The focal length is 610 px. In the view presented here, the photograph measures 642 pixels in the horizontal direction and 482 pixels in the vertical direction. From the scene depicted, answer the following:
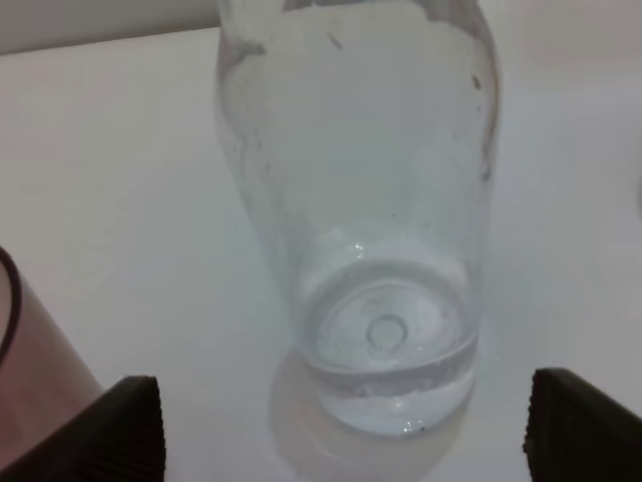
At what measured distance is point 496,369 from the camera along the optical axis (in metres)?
0.177

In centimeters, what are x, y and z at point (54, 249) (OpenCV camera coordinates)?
(-11.3, 0.5, 26.1)

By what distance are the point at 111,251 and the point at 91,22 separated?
0.241m

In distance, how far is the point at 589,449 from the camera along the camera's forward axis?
93mm

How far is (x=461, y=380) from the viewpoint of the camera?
0.586 ft

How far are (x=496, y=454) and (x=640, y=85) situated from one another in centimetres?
19.2

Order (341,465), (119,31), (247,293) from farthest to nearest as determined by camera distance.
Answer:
(119,31) > (247,293) > (341,465)

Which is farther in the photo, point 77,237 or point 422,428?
point 77,237

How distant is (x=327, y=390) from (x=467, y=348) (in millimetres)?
45

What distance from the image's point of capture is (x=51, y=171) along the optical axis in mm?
308

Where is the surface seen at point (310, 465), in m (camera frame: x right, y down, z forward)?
(-0.003, 0.061, 0.164)

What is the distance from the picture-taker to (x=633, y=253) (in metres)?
0.199

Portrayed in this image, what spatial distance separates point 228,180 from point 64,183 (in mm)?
84

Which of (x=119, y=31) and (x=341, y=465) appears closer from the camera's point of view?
(x=341, y=465)

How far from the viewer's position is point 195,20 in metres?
0.417

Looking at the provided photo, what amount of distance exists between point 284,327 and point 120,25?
12.12 inches

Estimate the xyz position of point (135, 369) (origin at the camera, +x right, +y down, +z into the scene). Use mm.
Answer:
(-61, 44, 204)

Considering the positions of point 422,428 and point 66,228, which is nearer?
point 422,428

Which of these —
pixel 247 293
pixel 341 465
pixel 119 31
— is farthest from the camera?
pixel 119 31

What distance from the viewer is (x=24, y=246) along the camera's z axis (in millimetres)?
266

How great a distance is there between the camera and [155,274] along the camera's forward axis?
0.240 m

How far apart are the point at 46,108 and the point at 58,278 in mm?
154

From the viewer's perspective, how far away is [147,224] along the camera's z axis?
26.2 centimetres
